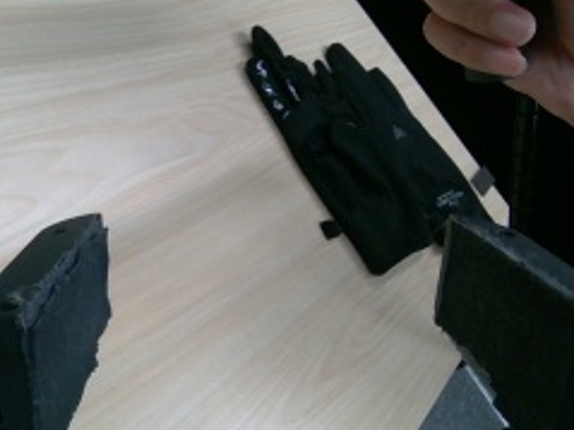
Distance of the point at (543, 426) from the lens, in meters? The camera is 0.077 m from the point at (543, 426).
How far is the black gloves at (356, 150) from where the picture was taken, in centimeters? Looks like 42.3 cm.
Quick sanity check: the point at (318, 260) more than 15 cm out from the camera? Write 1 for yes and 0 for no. 1
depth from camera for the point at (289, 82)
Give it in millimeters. I'd estimate 405 mm.
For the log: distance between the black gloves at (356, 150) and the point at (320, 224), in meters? Roughly 0.082 m.
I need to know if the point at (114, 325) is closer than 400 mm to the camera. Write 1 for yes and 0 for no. 1
